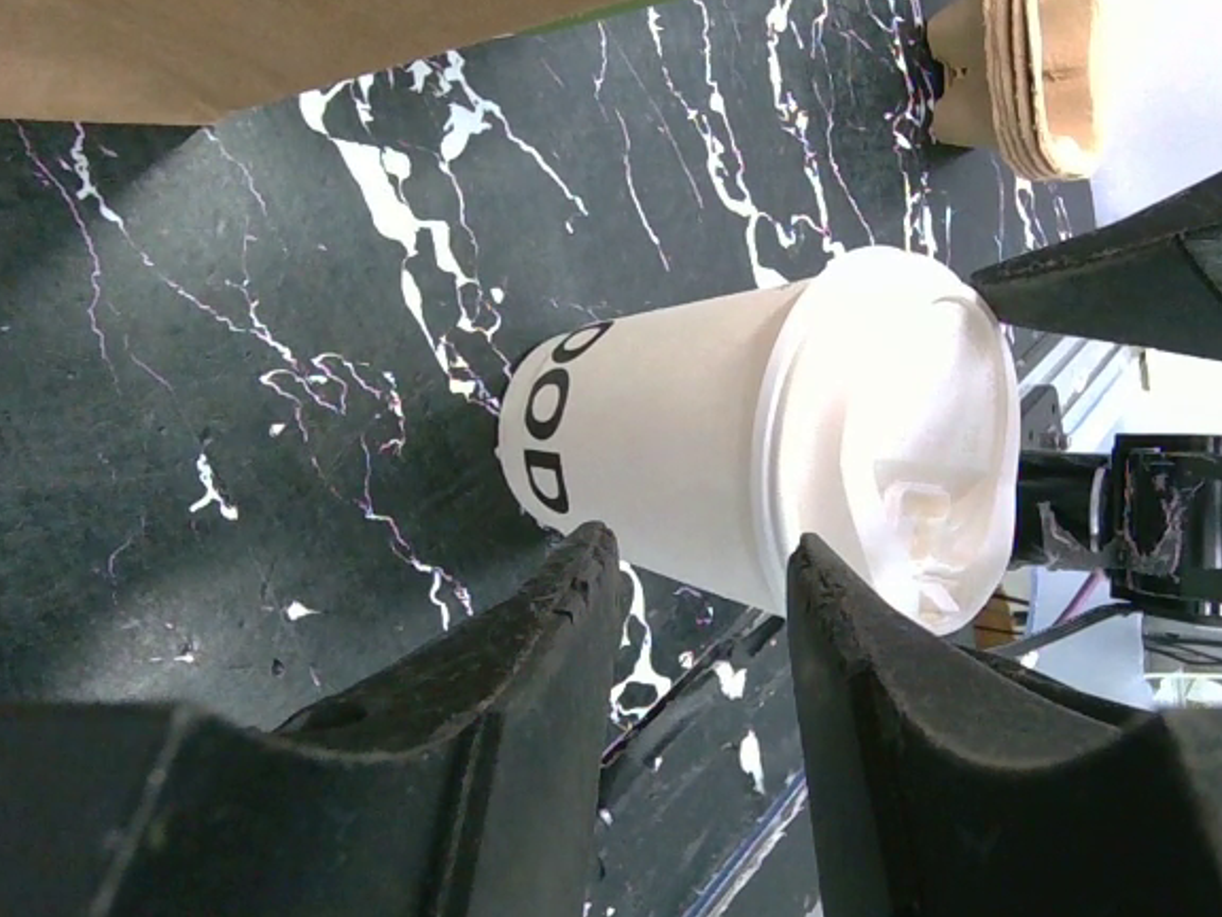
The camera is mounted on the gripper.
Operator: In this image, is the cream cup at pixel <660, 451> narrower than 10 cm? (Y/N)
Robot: Y.
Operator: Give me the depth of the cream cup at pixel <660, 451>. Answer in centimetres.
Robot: 20.2 cm.
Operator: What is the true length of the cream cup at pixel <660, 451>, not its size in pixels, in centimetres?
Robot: 13.3 cm.
